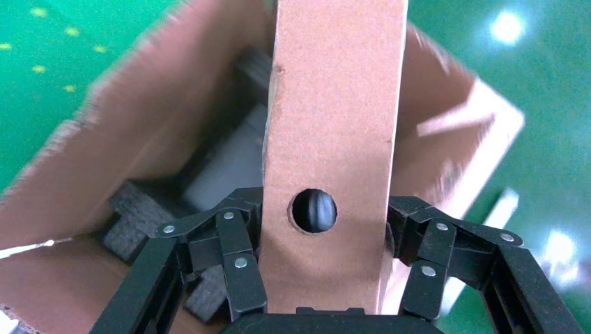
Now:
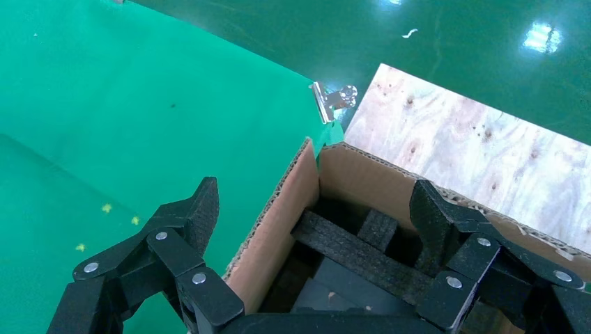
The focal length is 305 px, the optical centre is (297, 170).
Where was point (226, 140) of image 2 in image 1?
out of view
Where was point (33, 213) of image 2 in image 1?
out of view
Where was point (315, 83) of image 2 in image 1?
out of view
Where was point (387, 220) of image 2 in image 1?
hidden
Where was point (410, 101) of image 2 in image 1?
out of view
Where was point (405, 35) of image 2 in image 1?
out of view
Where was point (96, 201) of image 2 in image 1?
out of view
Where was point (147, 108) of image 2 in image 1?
out of view
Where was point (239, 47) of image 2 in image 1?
out of view
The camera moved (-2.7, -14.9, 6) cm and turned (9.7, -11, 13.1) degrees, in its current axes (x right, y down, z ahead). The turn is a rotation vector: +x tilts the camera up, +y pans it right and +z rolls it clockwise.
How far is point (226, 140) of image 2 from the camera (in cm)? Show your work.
Same point in image 1: out of view, so can't triangulate
Depth ~ 49.8 cm
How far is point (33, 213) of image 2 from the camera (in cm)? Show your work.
Same point in image 1: out of view, so can't triangulate
Depth ~ 50.1 cm
